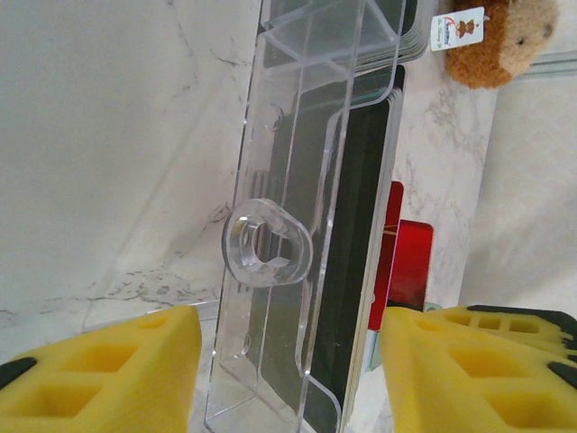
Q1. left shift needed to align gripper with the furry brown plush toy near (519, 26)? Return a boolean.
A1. false

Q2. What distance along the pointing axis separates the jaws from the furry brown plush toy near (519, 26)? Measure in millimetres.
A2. 337

